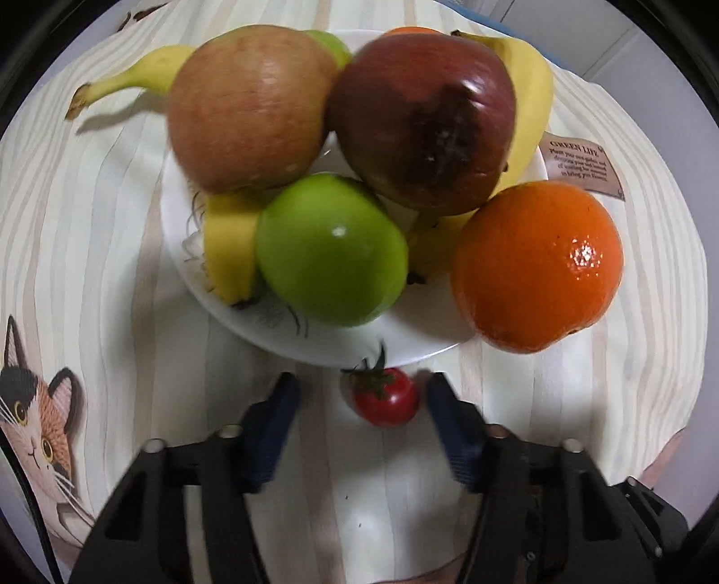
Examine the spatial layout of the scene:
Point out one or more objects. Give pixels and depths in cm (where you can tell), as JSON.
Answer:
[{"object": "orange", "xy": [537, 265], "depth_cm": 6.9}, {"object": "plate", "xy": [315, 342], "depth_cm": 12.0}, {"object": "tablecloth", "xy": [113, 225]}, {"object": "banana", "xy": [530, 99], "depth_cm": 9.5}]

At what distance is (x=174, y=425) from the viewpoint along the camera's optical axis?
0.104 m

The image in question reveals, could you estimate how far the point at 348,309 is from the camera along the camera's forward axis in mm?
98

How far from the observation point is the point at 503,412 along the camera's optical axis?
12.5cm

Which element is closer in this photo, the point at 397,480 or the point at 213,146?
the point at 213,146

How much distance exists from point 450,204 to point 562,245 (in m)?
0.037

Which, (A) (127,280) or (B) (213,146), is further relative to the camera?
(A) (127,280)

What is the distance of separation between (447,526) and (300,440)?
4.16 inches

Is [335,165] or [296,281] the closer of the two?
[296,281]

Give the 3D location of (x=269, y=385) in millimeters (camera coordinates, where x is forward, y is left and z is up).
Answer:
(123, 44, -39)

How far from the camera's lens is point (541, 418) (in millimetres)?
122

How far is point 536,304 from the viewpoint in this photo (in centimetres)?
7.2

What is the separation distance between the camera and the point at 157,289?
0.113m

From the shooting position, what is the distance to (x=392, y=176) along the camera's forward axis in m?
0.073

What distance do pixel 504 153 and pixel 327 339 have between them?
10.0 centimetres

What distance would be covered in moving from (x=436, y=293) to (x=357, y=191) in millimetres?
65

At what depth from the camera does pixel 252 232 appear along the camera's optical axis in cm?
9.8

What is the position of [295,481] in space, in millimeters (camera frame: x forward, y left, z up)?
(114, 32, -87)
